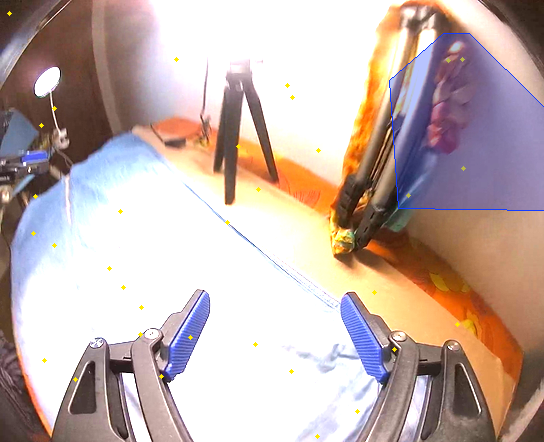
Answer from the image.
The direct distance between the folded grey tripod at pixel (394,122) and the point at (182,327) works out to 24 cm.
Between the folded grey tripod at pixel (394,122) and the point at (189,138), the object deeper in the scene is the point at (189,138).
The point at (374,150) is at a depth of 20 cm.
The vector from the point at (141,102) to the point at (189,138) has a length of 44 cm.
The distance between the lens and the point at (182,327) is 8 cm.
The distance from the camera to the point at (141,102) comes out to 56 cm.
